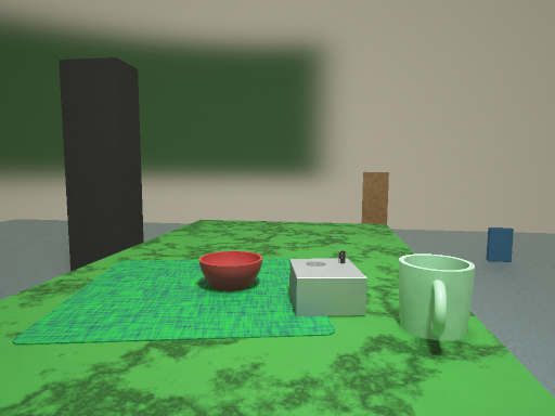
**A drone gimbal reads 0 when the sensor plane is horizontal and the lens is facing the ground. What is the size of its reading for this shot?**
84 deg

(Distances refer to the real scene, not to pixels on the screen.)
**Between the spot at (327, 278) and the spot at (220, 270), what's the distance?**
5.6 in

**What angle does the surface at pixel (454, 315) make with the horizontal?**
86 deg

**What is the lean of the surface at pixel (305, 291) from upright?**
0 deg

